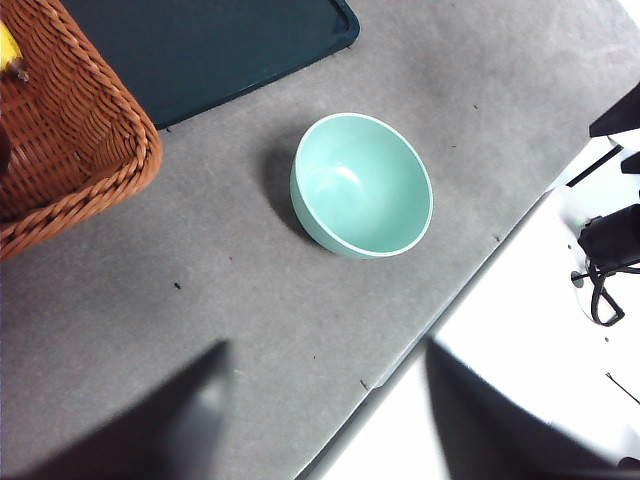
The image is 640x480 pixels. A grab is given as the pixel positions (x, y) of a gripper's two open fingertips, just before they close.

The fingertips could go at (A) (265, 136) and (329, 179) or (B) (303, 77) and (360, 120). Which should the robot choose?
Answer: A

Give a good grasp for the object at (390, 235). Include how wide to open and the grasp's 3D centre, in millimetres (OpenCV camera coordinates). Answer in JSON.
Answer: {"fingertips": [[358, 202], [407, 260]], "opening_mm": 63, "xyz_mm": [46, -8, 377]}

